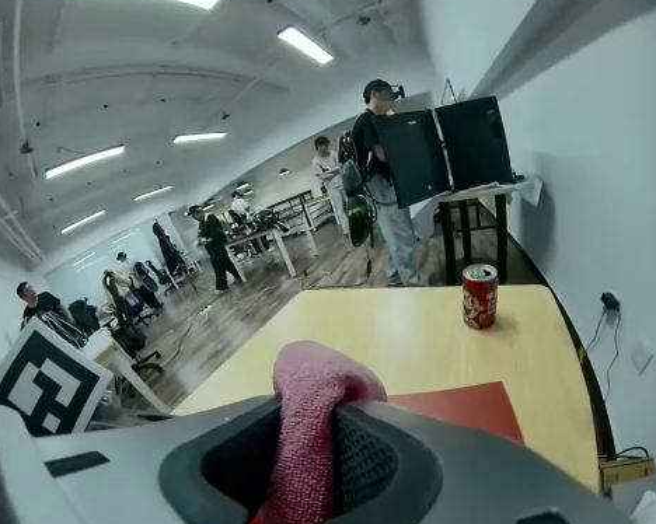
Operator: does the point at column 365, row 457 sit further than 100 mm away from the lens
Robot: nope
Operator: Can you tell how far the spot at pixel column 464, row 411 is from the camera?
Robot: 156 mm
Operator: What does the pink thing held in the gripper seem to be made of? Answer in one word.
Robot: Fabric
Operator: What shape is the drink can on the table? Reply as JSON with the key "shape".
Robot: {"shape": "cylinder"}
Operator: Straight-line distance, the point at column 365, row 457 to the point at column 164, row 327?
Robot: 3862 mm
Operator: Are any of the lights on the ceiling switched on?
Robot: Yes, several are lit.
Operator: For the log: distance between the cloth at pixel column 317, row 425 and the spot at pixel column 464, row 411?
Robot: 174 mm
